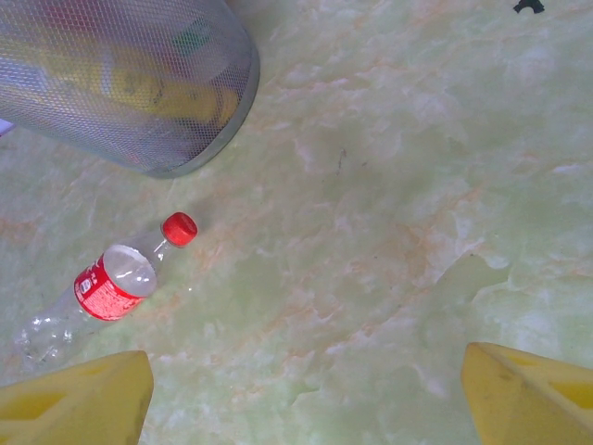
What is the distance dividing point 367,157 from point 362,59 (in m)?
0.103

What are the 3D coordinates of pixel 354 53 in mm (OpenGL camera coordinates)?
(54, 164, -348)

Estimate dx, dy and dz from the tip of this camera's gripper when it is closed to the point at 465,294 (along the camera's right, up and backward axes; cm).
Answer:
(11.3, -1.2, -15.4)

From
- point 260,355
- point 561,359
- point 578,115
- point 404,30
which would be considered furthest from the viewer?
point 404,30

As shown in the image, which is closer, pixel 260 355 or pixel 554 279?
pixel 554 279

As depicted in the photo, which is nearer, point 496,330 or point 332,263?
point 496,330

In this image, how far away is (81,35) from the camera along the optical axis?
0.245 metres

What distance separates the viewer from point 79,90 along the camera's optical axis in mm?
274

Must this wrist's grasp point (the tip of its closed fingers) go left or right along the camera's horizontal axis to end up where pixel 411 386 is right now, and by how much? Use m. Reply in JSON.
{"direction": "right", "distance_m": 0.076}

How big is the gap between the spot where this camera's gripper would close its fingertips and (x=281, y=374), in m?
0.217

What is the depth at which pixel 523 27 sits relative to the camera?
27.9 cm

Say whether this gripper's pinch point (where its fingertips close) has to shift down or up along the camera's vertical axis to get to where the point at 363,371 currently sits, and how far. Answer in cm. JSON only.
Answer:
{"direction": "down", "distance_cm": 7.2}

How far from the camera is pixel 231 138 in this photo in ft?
1.284

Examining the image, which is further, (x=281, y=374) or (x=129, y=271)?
(x=129, y=271)

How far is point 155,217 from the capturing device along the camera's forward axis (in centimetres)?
41.4

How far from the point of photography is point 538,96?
26.0 centimetres

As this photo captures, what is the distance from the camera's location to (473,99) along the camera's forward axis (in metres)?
0.281

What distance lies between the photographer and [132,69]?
281 mm

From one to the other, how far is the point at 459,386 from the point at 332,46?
1.053 ft

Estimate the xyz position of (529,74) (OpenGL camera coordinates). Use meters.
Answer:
(0.172, 0.111, -0.267)

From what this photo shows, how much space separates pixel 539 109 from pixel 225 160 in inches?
11.19

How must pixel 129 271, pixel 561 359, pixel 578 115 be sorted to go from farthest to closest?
pixel 129 271
pixel 578 115
pixel 561 359

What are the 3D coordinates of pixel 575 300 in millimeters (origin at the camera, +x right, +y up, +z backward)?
(169, -47, -218)

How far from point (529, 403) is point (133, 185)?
0.462 meters

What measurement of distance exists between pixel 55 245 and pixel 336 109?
1.397 ft

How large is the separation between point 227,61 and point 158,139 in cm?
10.1

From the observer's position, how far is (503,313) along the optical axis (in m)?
0.233
